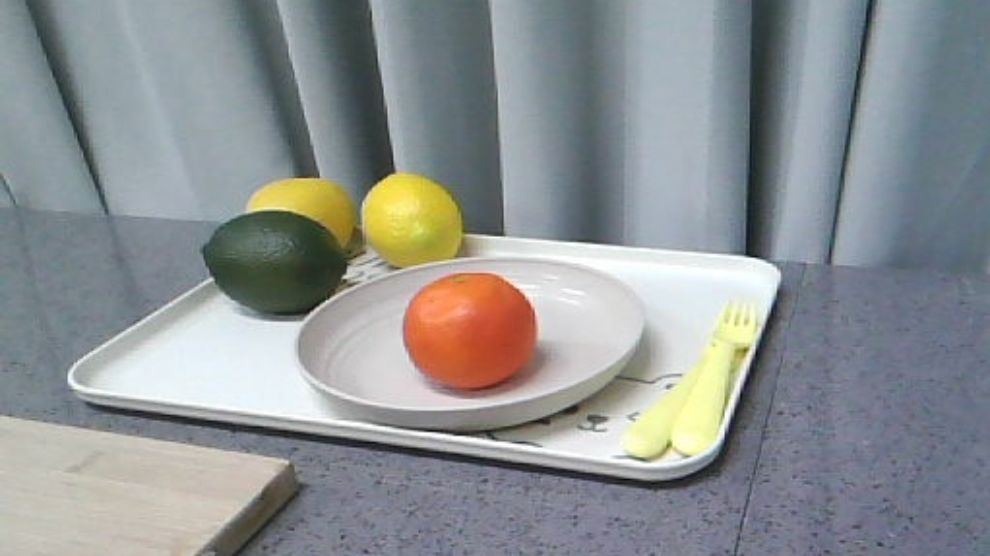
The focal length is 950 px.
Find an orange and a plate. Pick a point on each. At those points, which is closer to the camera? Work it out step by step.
Orange: at (471, 324), depth ≈ 49.5 cm
Plate: at (591, 318), depth ≈ 60.7 cm
Depths: 49.5 < 60.7
Answer: orange
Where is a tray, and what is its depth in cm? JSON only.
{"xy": [204, 361], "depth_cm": 57.8}
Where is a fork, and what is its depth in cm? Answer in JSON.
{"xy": [694, 429], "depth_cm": 47.5}
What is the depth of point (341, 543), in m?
0.424
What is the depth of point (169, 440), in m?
0.503
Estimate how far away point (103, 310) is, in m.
0.650
